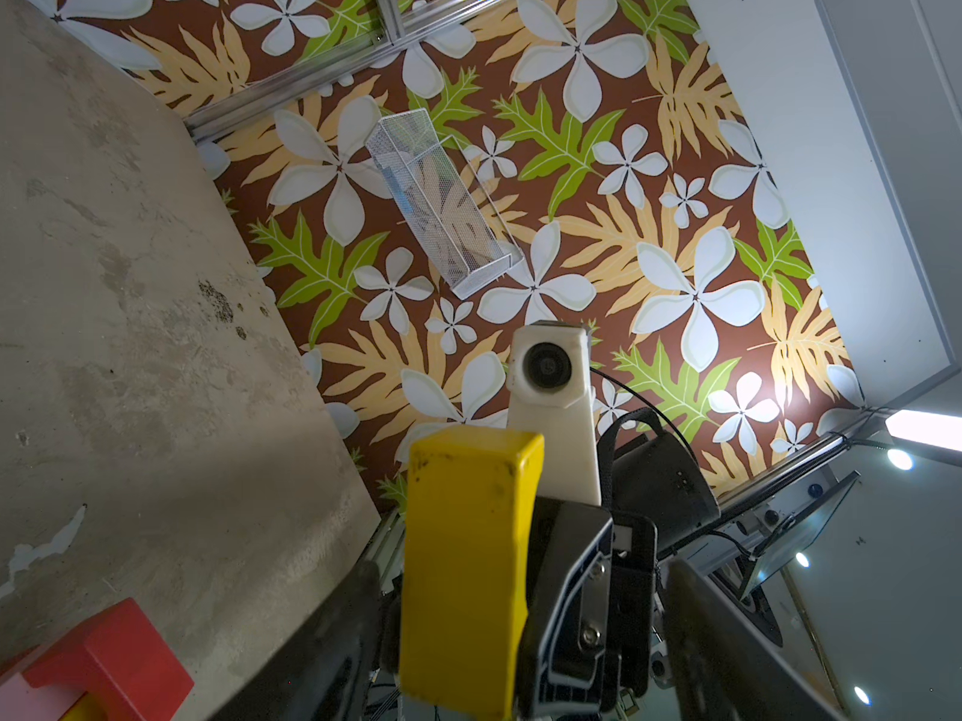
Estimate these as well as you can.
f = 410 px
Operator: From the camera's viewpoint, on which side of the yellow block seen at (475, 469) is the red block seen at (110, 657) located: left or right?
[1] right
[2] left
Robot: [2] left
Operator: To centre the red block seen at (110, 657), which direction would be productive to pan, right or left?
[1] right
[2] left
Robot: [2] left
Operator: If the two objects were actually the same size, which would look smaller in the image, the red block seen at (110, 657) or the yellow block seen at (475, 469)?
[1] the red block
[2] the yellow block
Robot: [1] the red block
